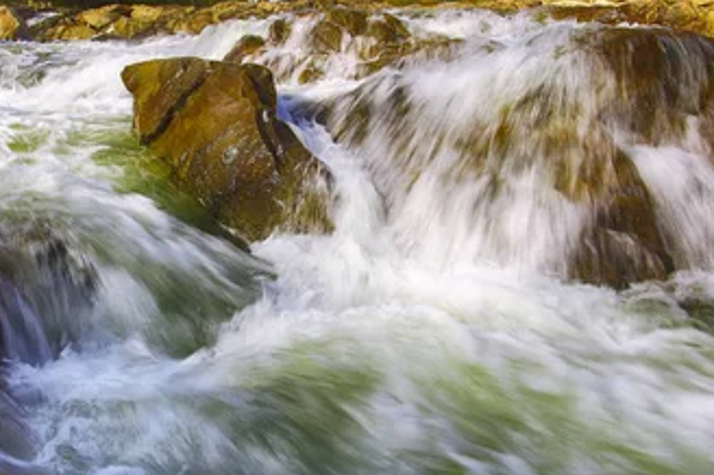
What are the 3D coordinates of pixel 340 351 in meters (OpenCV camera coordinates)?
(-0.13, 0.79, 4.63)

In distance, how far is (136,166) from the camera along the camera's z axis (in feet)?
21.8

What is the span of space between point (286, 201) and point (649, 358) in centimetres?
322

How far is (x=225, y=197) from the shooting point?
6236 mm

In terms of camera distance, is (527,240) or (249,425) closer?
(249,425)

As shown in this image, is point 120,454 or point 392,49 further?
point 392,49

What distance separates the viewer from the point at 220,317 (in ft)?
16.2

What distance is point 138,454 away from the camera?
3354 mm

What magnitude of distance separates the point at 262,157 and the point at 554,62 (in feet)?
10.0

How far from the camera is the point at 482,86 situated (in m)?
6.85

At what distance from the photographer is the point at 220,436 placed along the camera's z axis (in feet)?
11.8

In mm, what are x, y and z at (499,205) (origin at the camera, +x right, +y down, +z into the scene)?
(1252, -302, 5992)

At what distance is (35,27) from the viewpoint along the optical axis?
1814cm

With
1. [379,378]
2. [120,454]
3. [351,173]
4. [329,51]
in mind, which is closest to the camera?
[120,454]

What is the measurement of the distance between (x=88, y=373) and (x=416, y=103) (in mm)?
4526

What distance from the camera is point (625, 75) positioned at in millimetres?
6353

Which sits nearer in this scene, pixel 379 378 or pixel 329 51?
pixel 379 378

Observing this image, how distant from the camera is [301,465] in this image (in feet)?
11.5

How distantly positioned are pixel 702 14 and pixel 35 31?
16.7 metres

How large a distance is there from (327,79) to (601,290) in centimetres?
549

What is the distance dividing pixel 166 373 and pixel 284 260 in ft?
6.09

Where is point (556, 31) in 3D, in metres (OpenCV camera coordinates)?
(2.19, -2.31, 7.35)

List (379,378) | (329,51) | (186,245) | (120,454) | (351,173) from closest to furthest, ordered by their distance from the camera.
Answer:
(120,454)
(379,378)
(186,245)
(351,173)
(329,51)
